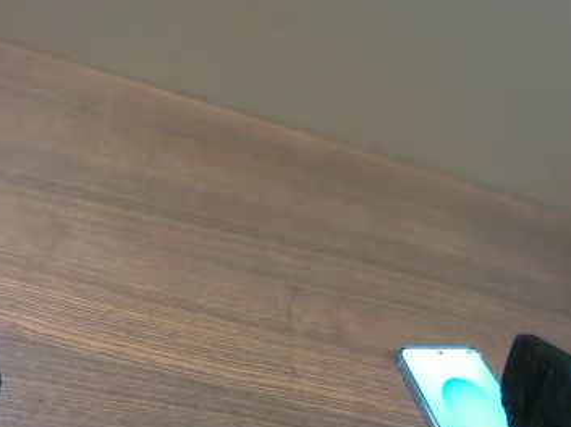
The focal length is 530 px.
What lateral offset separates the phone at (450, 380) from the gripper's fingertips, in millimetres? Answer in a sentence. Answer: Seen from the wrist camera, the phone at (450, 380) is offset from the fingertips by 128 mm right.
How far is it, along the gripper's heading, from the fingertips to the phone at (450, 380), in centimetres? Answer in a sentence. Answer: Along where the gripper points, the separation between its tips and the phone at (450, 380) is 18.2 cm.
